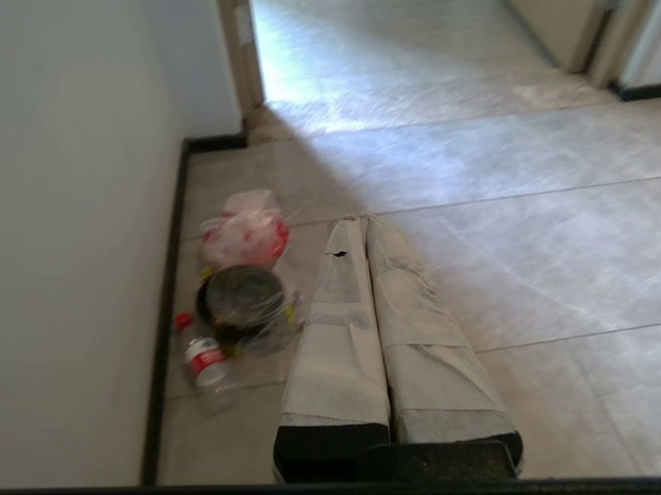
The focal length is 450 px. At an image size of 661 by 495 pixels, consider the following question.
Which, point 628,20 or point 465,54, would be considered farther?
point 465,54

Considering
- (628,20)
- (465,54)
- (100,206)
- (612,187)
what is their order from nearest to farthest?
1. (100,206)
2. (612,187)
3. (628,20)
4. (465,54)

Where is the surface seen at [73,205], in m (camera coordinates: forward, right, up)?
(0.589, -0.339, 0.056)

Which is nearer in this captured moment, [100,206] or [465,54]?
[100,206]

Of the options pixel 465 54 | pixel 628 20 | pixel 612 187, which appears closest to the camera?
pixel 612 187

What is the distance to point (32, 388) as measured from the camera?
451 millimetres

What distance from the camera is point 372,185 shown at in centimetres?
120.4

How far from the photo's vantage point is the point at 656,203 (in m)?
1.113

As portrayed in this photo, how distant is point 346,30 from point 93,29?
1.405 meters

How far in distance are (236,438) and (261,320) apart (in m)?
0.206

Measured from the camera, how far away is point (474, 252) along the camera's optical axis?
3.369 ft

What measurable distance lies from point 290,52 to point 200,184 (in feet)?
2.803

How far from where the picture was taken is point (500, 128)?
53.73 inches

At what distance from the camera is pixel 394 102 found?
59.16 inches

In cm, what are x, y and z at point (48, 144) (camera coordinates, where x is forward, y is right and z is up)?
(55.0, -34.8, 12.8)

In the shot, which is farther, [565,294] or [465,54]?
[465,54]

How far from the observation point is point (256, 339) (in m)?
0.861

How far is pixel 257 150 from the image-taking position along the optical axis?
133.4 cm

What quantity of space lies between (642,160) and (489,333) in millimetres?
761

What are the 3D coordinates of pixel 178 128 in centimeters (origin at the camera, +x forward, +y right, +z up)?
(124.9, -42.1, 33.1)

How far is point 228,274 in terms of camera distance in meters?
0.906

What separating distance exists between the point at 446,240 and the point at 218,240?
519mm

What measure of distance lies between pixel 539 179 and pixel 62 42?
1095 mm
